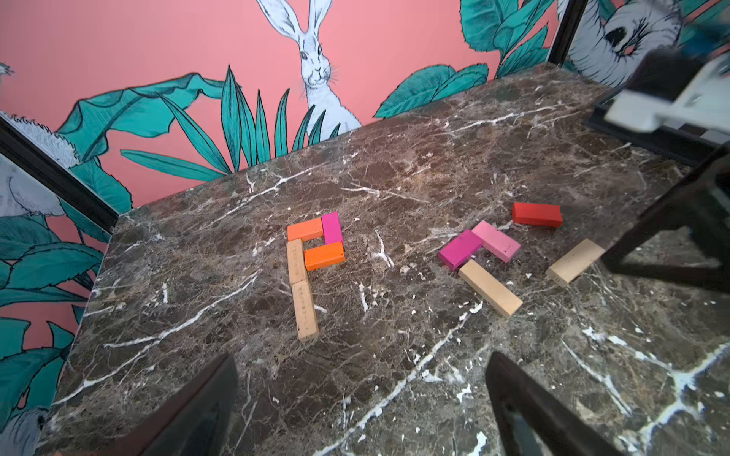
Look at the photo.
Estimate how far from the lens the tabletop located at (395, 205) is. Report lengths in cm. Round it. Just the number.
Answer:
45
how far is the tabletop located at (395, 205) from the five-block letter located at (324, 256) in real life
Report lengths in cm. Round it. Just the number.
Answer:
15
Is pixel (503, 317) nearer the camera than pixel (248, 238) is? (yes/no)
Answer:
yes
The five-block letter located at (324, 256) — depth? Report lengths in cm. Round it. Just the number.
Answer:
39
Quick one: depth of pixel (424, 181)? Report lengths in cm. Round it. Just the number.
Answer:
48
How distant is pixel (272, 439) from pixel (424, 181)? Report lengths in cm. Round it. Just the number.
Answer:
41
